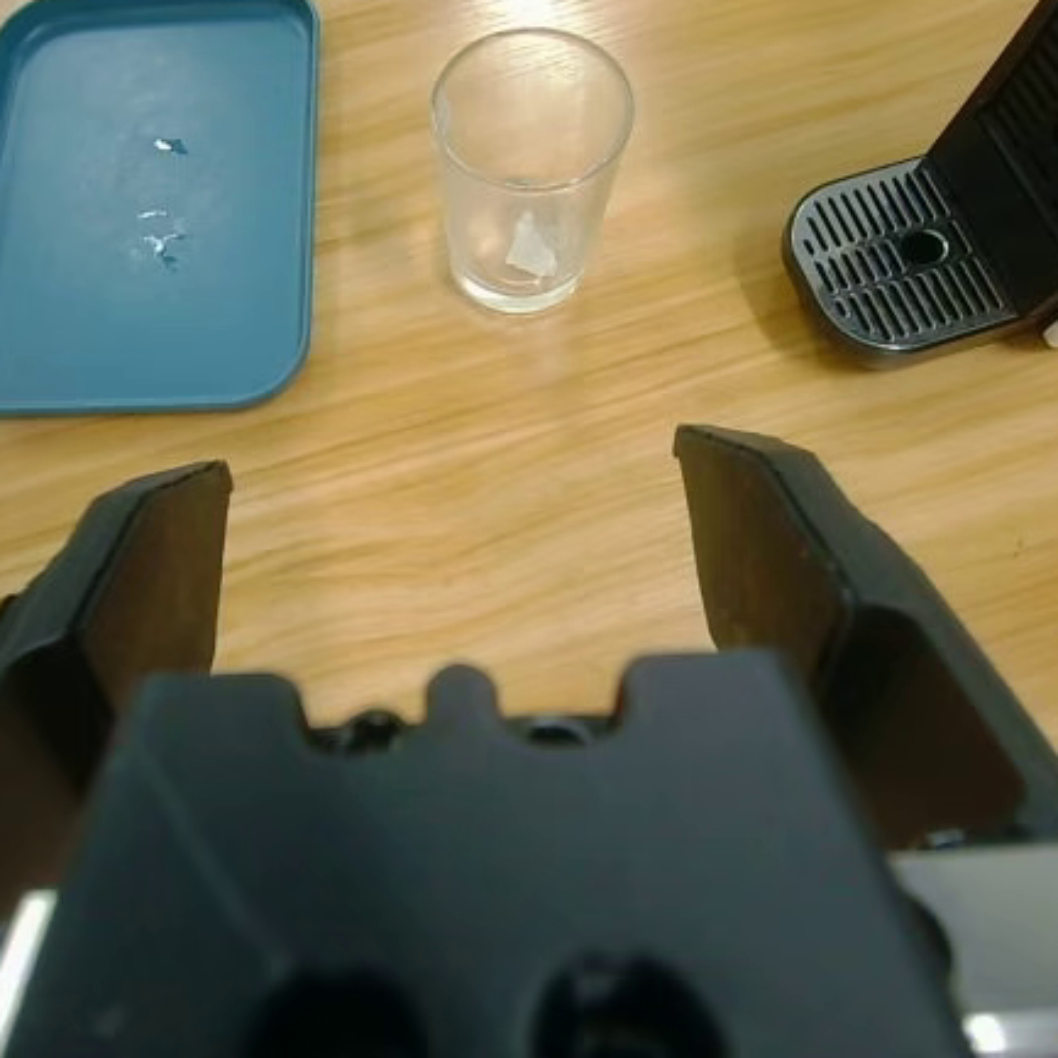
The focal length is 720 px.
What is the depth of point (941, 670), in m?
0.066
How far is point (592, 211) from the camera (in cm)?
27.6
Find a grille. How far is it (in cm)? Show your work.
Location: (885, 257)
Opposite edges: (843, 178), (935, 343)
Apparent span = √((935 − 843)² + (343 − 178)²) = 189 px
True span ≈ 8.2 cm
Distance from the camera = focal length × true span ÷ apparent span = 720 × 8.2 ÷ 189 = 31.2 cm
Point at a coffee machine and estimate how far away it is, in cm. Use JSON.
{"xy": [1054, 213], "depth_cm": 26.1}
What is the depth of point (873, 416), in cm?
30.8
